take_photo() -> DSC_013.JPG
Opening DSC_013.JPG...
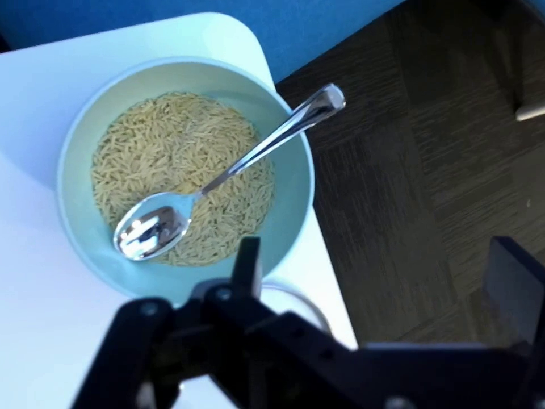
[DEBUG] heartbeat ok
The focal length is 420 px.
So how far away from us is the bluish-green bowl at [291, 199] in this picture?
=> 29.4 centimetres
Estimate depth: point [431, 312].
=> 125.2 centimetres
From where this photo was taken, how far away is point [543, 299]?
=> 12.0 centimetres
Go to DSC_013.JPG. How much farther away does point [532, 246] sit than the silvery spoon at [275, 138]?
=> 105.9 centimetres
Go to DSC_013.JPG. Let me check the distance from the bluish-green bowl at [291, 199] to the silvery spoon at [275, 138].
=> 5.7 centimetres
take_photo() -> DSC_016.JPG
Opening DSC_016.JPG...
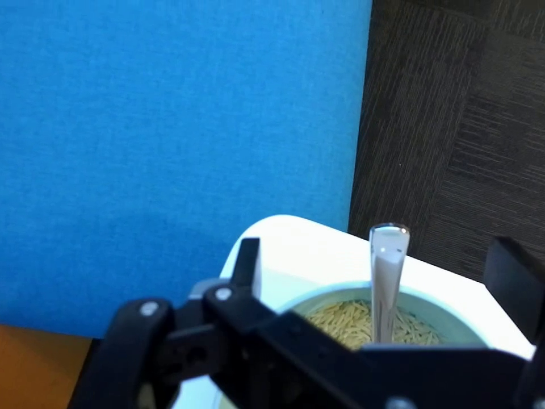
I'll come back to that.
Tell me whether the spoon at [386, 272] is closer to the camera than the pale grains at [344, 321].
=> yes
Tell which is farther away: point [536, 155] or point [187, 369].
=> point [536, 155]
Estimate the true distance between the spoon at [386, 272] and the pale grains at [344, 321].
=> 7.2 centimetres
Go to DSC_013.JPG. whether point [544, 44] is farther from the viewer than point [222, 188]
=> yes
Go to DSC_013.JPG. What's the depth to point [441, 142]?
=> 114.4 centimetres
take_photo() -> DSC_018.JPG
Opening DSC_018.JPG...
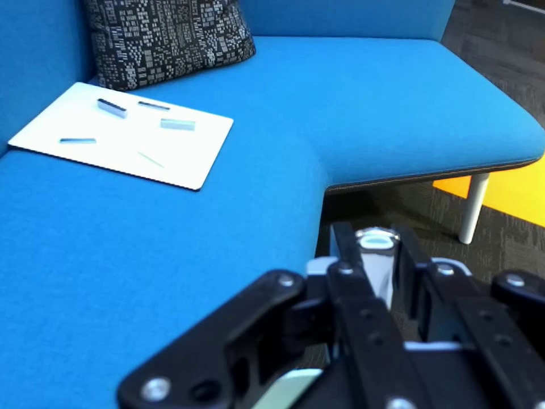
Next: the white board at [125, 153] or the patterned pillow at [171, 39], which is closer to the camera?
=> the white board
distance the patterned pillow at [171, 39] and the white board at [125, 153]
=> 26.9 centimetres
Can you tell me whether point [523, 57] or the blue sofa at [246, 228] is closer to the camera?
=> the blue sofa at [246, 228]
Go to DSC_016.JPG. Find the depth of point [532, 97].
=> 90.7 centimetres
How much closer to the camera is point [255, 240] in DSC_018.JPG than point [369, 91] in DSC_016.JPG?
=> 34.8 centimetres
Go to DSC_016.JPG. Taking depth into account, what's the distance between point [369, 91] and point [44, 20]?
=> 66.4 centimetres
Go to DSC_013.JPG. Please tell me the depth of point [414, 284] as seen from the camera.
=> 121.4 centimetres
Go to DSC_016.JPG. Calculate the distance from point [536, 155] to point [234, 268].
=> 98.2 centimetres
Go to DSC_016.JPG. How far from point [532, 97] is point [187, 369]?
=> 103.8 centimetres
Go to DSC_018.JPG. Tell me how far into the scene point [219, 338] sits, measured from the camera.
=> 9.7 centimetres
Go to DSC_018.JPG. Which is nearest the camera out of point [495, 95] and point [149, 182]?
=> point [149, 182]
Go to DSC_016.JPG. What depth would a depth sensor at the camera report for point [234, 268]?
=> 13.2 centimetres
